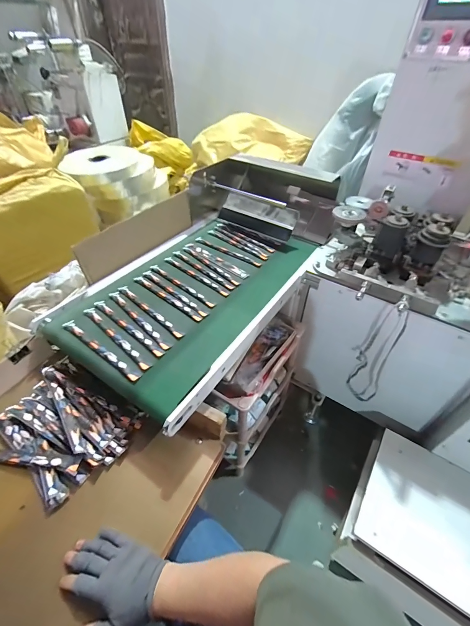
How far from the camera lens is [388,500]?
765 mm

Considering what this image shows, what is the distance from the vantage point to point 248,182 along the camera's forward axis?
3.340 ft

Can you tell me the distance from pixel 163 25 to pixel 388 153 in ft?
6.652

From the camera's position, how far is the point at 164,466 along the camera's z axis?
0.557m

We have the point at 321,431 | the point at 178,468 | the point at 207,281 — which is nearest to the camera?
the point at 178,468

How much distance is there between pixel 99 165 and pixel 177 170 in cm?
60.9

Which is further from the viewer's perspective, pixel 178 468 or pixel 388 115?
pixel 388 115

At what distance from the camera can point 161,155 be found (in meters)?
1.810

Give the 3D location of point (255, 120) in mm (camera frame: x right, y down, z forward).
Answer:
(152, -1432, 2174)

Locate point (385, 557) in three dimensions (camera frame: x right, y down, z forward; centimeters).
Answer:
(35.6, 57.8, 69.1)

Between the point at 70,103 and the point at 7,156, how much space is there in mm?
724

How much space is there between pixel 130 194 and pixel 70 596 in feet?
5.209

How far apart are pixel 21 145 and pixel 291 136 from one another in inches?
58.04

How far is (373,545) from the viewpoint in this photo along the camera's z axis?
2.284 feet

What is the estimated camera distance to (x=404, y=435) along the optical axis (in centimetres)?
90.7

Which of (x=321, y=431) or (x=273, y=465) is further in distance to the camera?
(x=321, y=431)

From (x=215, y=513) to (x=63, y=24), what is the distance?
81.91 inches

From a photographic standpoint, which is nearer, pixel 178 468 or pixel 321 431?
pixel 178 468

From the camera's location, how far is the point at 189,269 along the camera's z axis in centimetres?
79.8

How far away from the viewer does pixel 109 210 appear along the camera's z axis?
5.235ft

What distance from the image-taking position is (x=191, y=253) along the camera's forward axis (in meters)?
0.864

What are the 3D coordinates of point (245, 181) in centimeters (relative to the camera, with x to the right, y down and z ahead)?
(3.7, -45.6, 101.3)

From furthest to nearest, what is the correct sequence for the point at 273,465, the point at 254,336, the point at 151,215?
1. the point at 273,465
2. the point at 151,215
3. the point at 254,336
